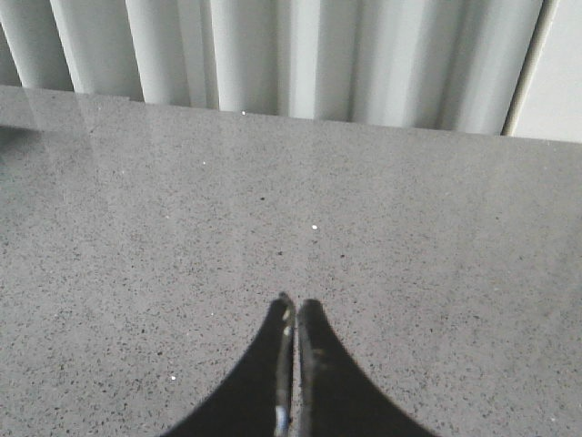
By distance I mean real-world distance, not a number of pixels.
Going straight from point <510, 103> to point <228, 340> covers 20 inches.
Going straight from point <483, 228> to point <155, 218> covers 13 inches.
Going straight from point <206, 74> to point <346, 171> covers 11 inches.
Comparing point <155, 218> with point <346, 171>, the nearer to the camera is point <155, 218>.
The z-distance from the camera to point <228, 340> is 14 inches.
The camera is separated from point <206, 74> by 26 inches.
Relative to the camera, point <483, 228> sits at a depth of 18 inches.
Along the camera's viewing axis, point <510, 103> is 24 inches out.
